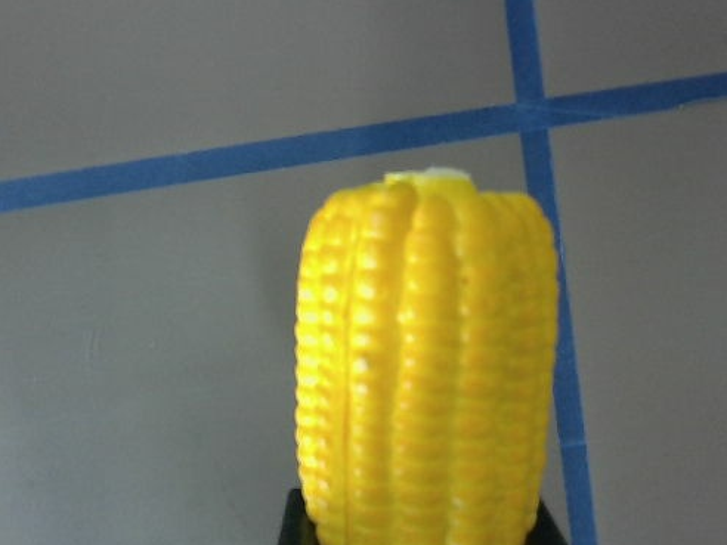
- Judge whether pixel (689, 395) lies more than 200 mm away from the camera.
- Yes.
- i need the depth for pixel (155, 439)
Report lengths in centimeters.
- About 23.1 cm.
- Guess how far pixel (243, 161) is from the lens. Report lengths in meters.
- About 0.222 m.
